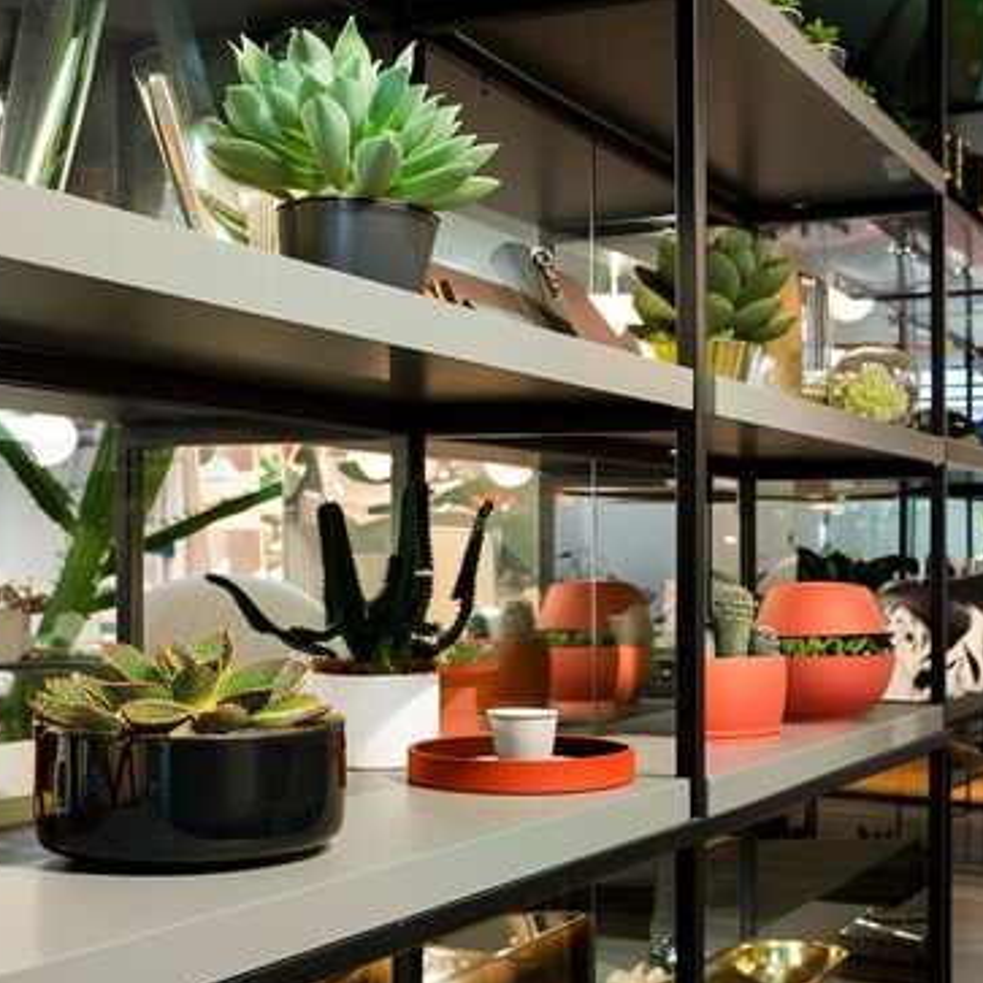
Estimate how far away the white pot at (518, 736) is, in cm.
138.5
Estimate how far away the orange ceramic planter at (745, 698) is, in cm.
189.2
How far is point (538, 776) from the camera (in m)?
1.371
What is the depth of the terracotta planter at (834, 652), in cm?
222.3
